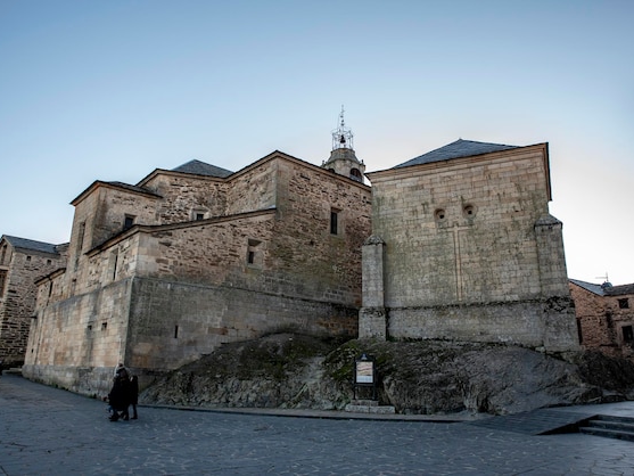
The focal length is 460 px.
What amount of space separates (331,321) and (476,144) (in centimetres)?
914

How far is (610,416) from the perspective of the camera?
29.0 feet

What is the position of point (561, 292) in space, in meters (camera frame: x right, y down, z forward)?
(6.94, 1.53, 13.27)

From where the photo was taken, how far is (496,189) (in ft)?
50.4

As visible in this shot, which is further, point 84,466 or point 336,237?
point 336,237

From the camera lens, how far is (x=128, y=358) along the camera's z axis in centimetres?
1377

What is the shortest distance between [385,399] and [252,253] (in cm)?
797

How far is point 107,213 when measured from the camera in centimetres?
1965

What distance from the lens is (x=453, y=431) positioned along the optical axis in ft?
29.2

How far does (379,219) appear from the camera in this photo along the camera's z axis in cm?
1684

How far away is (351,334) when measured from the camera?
799 inches

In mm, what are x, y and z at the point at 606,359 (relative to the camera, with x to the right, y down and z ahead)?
(8133, 3412, 13192)

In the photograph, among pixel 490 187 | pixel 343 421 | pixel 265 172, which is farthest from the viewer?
pixel 265 172

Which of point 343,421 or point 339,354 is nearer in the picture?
point 343,421

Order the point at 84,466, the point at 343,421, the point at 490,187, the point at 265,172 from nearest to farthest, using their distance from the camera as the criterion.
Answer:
the point at 84,466 < the point at 343,421 < the point at 490,187 < the point at 265,172

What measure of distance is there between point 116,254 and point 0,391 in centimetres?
633

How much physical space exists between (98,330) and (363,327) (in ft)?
30.1

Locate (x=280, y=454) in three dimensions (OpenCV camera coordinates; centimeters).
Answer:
(-51, 302, 639)

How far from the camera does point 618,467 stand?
5809 millimetres

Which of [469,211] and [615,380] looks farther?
[469,211]

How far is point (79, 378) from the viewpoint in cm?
1625

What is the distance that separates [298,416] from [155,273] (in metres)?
6.91

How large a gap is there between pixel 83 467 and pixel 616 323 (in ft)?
109
